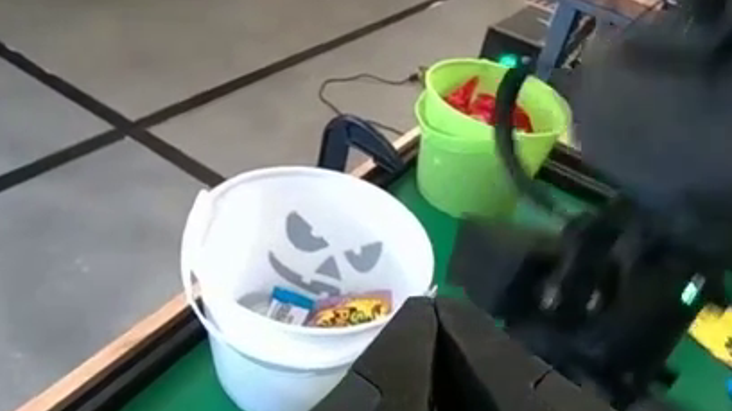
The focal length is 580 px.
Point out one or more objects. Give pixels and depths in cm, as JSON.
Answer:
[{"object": "white bucket", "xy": [300, 300], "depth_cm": 44.4}]

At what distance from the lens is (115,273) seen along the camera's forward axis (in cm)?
155.1

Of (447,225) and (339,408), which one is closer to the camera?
(339,408)

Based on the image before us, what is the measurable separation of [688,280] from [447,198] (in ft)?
1.17

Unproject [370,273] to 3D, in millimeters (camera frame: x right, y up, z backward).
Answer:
(4, -50, -425)

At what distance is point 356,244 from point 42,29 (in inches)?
104.52

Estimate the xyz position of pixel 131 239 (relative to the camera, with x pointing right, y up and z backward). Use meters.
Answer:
(-0.662, -0.097, -1.662)

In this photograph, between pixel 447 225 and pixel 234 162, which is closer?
pixel 447 225

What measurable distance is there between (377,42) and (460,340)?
3062 mm

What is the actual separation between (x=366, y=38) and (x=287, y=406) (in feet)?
9.39

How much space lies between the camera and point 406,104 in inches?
100.84

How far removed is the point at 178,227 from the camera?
1732 millimetres

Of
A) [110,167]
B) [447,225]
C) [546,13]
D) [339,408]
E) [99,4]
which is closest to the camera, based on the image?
[339,408]

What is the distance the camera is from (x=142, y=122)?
2.13m

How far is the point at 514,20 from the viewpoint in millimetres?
2158

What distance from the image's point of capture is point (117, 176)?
1868 millimetres

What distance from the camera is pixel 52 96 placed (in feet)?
7.11

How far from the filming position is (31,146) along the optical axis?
1922 mm
